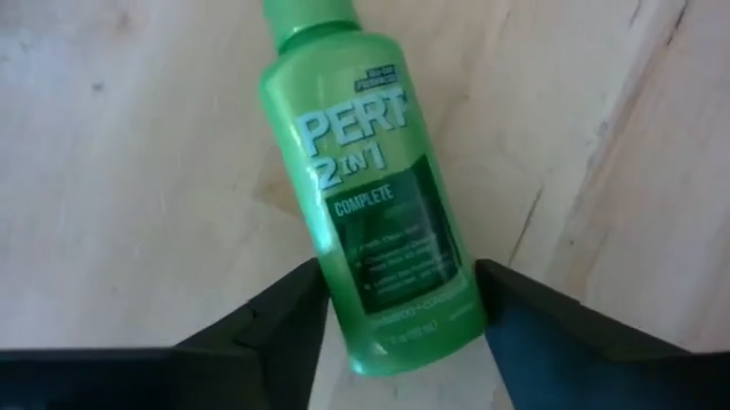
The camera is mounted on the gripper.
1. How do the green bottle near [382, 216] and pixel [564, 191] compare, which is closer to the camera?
The green bottle near [382, 216].
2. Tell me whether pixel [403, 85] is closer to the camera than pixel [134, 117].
Yep.
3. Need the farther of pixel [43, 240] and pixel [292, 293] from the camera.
Pixel [43, 240].
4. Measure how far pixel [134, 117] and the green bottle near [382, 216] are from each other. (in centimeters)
~7.7 centimeters.
